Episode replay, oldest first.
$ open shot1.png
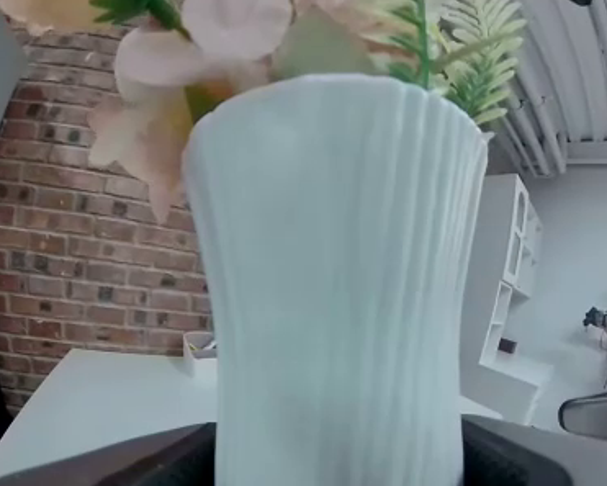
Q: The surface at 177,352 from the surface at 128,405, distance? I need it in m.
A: 0.294m
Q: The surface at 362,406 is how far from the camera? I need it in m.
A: 0.044m
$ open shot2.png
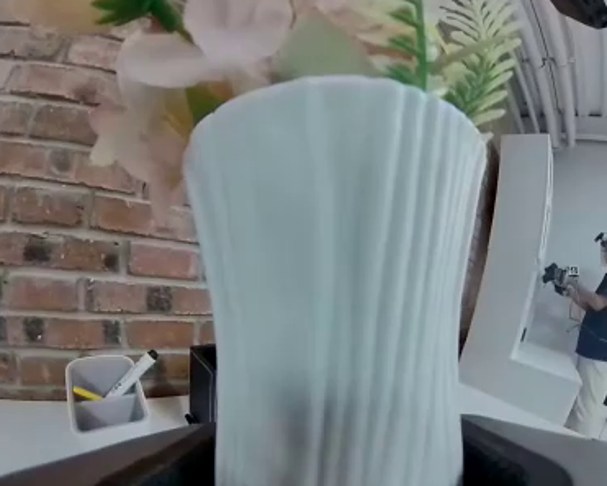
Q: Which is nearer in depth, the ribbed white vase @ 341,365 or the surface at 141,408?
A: the ribbed white vase @ 341,365
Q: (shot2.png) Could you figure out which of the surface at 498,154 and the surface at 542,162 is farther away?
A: the surface at 498,154
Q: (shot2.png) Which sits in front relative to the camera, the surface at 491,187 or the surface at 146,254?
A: the surface at 146,254
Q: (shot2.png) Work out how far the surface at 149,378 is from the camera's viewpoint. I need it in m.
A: 0.341m
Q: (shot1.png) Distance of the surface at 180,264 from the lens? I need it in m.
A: 0.695m
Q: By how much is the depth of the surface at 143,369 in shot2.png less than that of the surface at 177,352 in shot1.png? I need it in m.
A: 0.412m
